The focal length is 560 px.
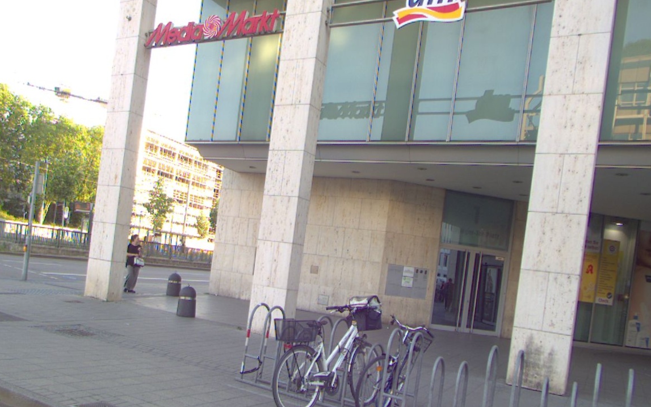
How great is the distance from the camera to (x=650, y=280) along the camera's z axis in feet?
63.7

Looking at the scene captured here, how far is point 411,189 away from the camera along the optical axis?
17360 millimetres

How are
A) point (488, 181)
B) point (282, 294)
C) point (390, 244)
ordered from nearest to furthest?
point (282, 294)
point (488, 181)
point (390, 244)

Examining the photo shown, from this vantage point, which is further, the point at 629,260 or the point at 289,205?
the point at 629,260

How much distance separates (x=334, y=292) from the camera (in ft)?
57.0

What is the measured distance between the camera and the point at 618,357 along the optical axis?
651 inches

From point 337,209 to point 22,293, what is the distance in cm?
939

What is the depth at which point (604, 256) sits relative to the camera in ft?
62.0

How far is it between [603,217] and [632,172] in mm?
7098

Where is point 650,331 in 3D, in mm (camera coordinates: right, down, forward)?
(10543, 4075, 19284)

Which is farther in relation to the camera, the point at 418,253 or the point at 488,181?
the point at 418,253

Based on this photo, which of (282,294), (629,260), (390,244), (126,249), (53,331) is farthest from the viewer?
(629,260)

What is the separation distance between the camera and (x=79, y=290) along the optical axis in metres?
15.1

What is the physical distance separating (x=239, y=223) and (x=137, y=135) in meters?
5.73

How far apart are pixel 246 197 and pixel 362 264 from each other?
4683 millimetres

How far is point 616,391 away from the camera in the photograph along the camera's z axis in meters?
10.2

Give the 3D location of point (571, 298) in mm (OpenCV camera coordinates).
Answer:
(3798, 1440, 9082)

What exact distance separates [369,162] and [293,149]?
3.78 metres

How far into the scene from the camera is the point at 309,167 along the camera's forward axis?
1169cm

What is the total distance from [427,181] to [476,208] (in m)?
4.89

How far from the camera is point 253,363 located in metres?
8.24

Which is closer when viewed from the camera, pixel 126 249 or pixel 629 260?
pixel 126 249

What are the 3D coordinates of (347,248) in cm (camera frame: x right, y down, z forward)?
(63, 134, 1747)
